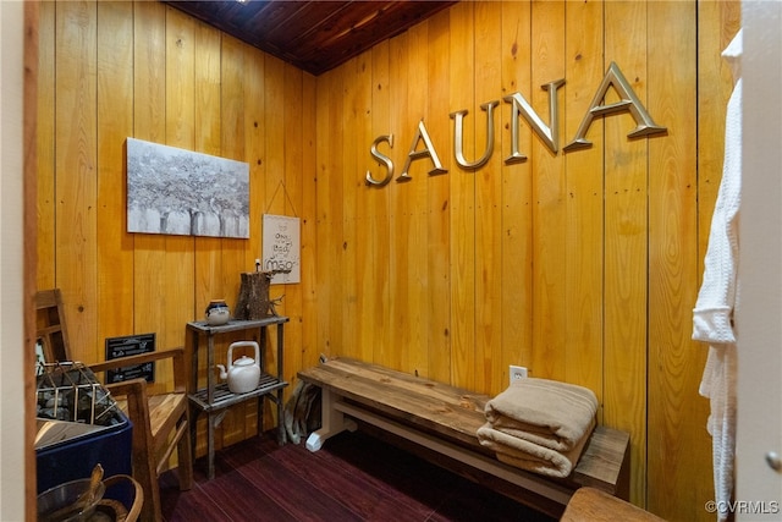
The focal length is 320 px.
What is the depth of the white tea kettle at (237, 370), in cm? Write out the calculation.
Edge pixels: (240, 340), (239, 394)
Physical span ≈ 29.6 cm
Span in pixels = √((240 − 239)² + (394 − 340)²) = 54 px
Distance from the camera = focal length × physical span / span in pixels = 320 × 29.6 / 54 = 175.4 cm
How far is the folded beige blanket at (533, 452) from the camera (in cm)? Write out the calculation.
Edge pixels: (476, 432), (591, 434)
Physical span ≈ 38.4 cm
Span in pixels = √((591 − 476)² + (434 − 432)²) = 115 px
Distance from the camera = focal length × physical span / span in pixels = 320 × 38.4 / 115 = 106.9 cm
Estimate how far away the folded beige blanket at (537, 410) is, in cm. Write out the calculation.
Edge pixels: (492, 398), (585, 433)
Physical span ≈ 35.2 cm
Span in pixels = √((585 − 492)² + (433 − 398)²) = 99 px
Distance from the camera = focal length × physical span / span in pixels = 320 × 35.2 / 99 = 113.8 cm
